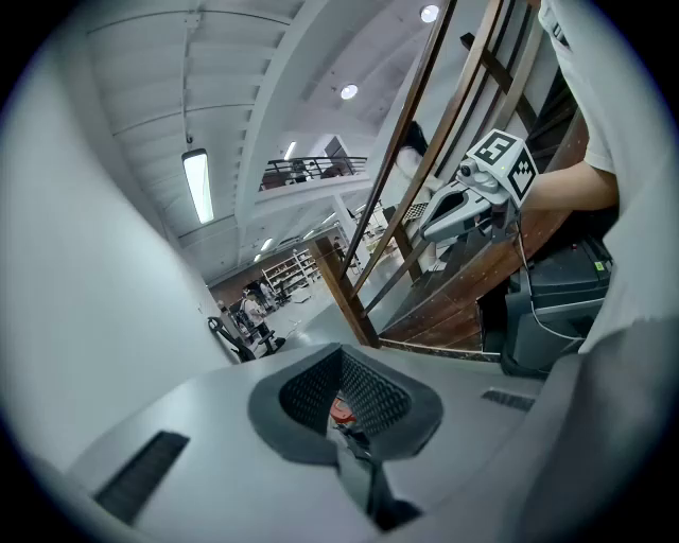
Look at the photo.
How far are the spot at pixel x=256, y=269 and the spot at pixel x=328, y=310 from each other? (Unit: m) Leave out the unit.

3.53

The spot at pixel x=386, y=138 or the spot at pixel x=323, y=187, which one's closer?

spot at pixel x=386, y=138

Next: depth of the spot at pixel x=256, y=269 minus depth of the spot at pixel x=328, y=310. (Unit: m) Leave out the unit.

2.02

